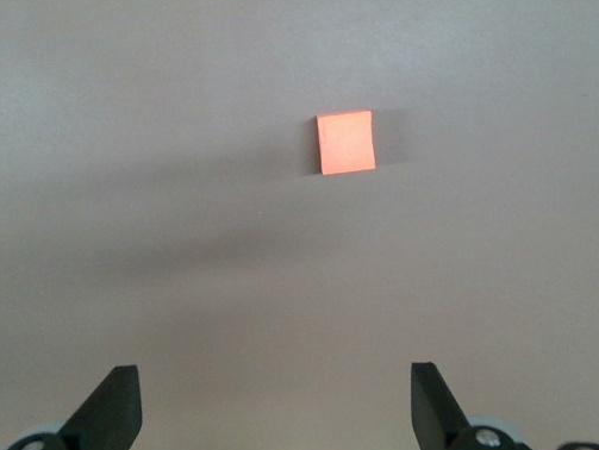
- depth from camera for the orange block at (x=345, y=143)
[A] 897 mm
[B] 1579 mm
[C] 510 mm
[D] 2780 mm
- [C]
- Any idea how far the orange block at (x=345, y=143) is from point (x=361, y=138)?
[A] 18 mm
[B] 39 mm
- [A]
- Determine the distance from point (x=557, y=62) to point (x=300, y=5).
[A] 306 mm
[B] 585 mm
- [A]
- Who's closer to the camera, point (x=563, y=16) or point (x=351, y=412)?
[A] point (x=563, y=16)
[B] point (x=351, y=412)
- [A]
